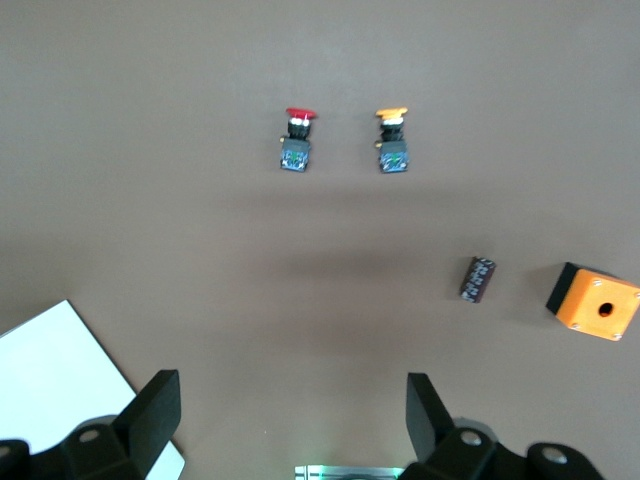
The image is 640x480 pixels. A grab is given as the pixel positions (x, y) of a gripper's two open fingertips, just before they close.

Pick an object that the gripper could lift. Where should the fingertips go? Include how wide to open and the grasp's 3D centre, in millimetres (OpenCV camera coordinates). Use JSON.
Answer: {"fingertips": [[275, 137], [318, 142]], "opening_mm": 58, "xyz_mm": [-34, -136, 517]}

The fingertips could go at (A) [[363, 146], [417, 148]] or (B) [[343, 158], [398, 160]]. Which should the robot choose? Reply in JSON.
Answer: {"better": "A", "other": "finger_hits_object"}

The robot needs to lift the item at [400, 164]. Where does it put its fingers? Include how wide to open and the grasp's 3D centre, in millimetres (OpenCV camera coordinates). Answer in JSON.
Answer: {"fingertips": [[367, 142], [412, 139]], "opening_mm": 58, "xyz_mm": [89, -133, 512]}

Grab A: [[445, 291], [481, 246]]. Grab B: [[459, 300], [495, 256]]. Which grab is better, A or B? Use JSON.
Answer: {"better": "B", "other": "slips"}

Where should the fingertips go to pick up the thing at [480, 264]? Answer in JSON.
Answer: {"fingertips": [[465, 304], [486, 249]]}

